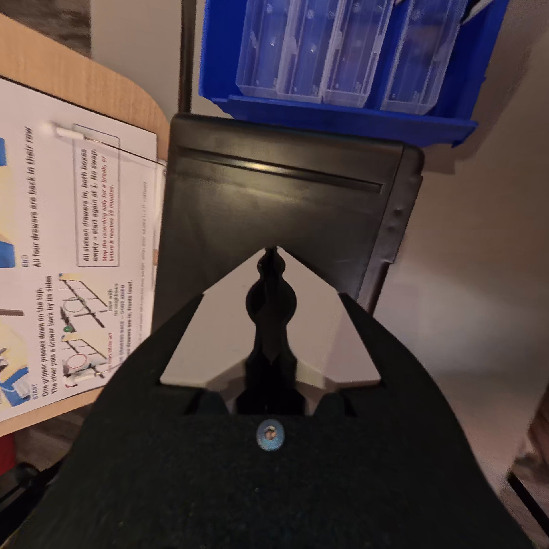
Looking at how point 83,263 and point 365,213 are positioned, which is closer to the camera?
point 365,213

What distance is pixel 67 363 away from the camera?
23.7 cm

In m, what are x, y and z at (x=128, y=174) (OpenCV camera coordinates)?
(-0.147, -0.101, 0.232)

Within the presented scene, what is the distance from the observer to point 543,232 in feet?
0.97

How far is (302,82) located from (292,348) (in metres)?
0.38

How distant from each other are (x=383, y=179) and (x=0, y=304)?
1.014ft

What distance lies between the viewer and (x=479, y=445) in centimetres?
36.1

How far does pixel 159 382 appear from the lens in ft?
0.21

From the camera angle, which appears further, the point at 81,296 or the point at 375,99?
the point at 375,99

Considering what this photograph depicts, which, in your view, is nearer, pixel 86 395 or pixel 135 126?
pixel 135 126

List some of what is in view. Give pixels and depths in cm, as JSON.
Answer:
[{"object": "wooden board", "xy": [74, 80], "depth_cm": 19.3}, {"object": "pale tabletop", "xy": [460, 267], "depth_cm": 32.3}, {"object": "black cabinet", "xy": [282, 196], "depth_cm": 14.6}, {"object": "white instruction sheet", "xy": [74, 238], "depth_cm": 21.6}, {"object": "blue bin", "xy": [350, 119], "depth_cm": 25.6}]

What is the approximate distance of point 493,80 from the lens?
0.28m

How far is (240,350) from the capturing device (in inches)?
2.86

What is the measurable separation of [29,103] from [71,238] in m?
0.10

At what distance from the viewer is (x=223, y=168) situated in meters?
0.15

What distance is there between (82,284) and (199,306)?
21.4 cm

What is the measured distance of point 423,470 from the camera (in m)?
0.04

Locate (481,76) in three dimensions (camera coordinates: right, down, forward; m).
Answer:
(0.219, -0.210, 0.244)
